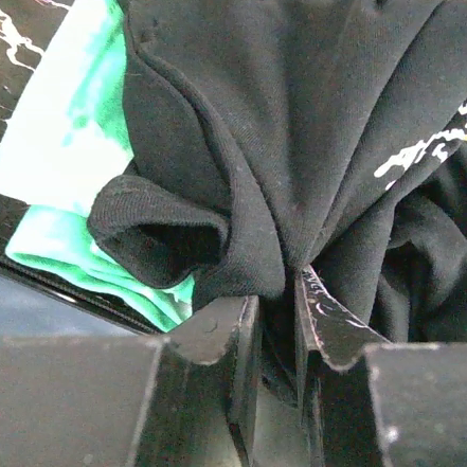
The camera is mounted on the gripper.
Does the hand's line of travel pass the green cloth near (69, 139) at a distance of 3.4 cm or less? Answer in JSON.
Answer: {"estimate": false}
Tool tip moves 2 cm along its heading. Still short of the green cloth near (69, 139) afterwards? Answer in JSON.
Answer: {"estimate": true}
